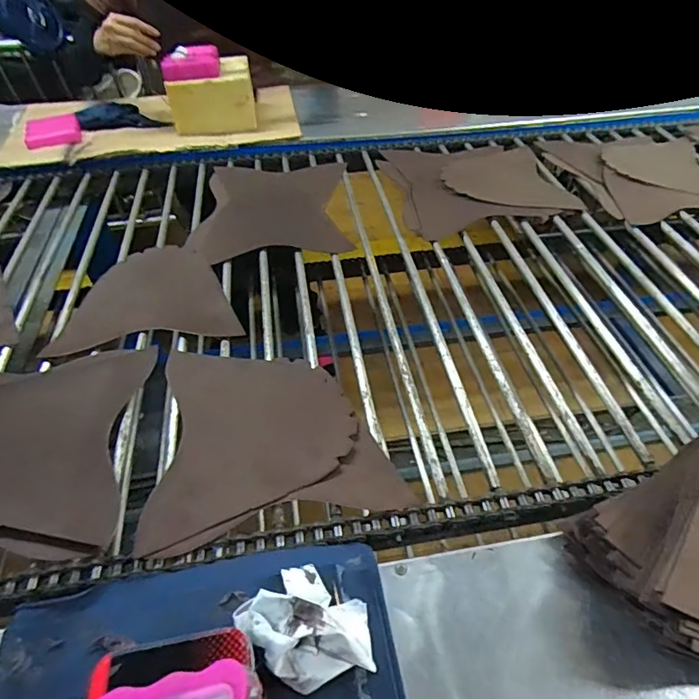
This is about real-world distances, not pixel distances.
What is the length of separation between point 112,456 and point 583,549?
481mm

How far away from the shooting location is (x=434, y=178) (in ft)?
3.00

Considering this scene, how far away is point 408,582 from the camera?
0.42 meters

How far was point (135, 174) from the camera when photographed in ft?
3.14

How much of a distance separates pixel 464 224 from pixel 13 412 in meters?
0.71

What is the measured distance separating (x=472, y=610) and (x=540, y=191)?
75.0 centimetres

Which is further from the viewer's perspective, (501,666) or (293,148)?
(293,148)

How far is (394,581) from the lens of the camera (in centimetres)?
42.4

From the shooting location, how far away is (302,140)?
1035mm

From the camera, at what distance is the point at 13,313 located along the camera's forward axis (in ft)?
2.20

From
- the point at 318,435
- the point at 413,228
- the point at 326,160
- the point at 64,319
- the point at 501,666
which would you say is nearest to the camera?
the point at 501,666

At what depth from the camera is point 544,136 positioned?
1065 millimetres

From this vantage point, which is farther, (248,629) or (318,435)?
(318,435)

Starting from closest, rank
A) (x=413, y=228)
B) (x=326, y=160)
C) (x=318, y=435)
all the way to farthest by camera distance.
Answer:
(x=318, y=435) → (x=413, y=228) → (x=326, y=160)

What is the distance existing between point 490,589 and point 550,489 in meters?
0.13

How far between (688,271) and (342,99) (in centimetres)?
82.2

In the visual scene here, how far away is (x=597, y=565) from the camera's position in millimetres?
409

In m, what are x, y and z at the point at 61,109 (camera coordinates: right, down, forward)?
(-0.623, -0.519, 1.035)

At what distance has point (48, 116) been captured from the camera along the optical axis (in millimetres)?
1030

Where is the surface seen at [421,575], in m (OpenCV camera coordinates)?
(0.064, 0.202, 0.429)

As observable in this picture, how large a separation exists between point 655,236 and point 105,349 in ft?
2.89

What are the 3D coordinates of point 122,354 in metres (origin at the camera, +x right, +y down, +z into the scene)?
(-0.287, 0.006, 0.605)

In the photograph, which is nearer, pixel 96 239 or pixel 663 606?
pixel 663 606
